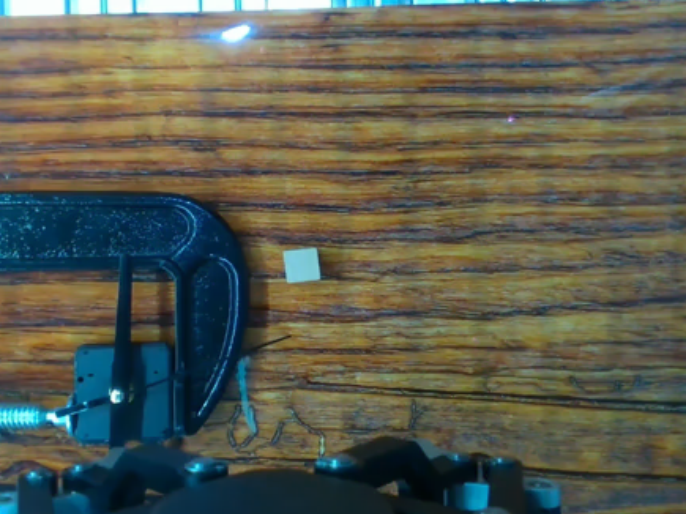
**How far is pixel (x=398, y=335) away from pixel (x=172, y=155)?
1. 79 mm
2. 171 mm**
2

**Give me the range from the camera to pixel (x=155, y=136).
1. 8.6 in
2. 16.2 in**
2

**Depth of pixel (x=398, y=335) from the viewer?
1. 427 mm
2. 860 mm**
1

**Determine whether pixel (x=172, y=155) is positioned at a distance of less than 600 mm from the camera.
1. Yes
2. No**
1

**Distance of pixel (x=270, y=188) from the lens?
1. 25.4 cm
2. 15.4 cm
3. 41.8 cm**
3

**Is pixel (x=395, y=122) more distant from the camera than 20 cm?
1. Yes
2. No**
1

